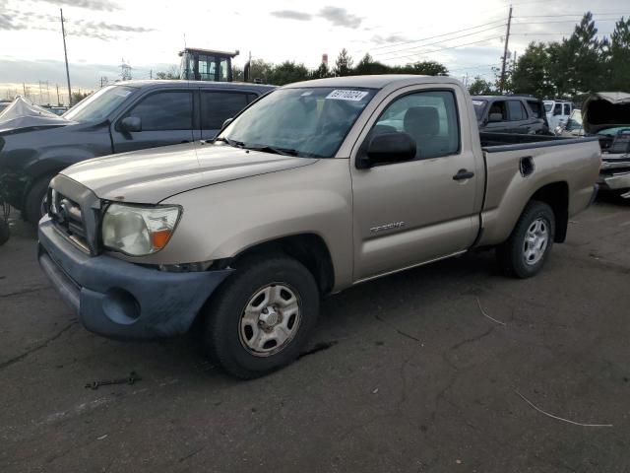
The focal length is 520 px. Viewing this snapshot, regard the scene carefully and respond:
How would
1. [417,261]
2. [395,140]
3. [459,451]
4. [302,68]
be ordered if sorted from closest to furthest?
[459,451], [395,140], [417,261], [302,68]

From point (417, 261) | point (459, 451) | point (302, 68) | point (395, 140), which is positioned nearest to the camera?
point (459, 451)

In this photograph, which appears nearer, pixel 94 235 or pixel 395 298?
pixel 94 235

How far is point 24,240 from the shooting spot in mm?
6008

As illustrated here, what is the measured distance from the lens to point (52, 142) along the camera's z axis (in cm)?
601

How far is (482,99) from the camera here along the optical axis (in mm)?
11570

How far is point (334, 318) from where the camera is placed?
401 centimetres

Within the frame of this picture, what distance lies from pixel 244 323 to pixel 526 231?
297 centimetres

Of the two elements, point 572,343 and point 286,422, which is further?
point 572,343

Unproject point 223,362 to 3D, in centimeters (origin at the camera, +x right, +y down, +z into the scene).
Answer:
(-51, 71, 292)

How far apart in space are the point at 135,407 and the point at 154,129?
4583 millimetres

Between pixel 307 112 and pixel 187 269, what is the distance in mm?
1665

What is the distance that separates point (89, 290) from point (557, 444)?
252cm

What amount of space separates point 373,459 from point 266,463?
0.50 m

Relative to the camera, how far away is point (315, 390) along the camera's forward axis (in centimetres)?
301

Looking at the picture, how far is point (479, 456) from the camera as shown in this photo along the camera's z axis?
249 cm

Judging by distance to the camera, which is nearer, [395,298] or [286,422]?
[286,422]

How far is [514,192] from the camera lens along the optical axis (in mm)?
4430

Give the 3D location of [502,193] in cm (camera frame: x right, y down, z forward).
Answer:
(157, -36, 435)

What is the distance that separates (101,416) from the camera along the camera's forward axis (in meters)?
2.73

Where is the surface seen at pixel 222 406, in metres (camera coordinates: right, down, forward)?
(-0.50, 0.93, 2.84)

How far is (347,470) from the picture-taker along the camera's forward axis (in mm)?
2379

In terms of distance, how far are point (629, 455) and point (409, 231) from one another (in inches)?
72.1
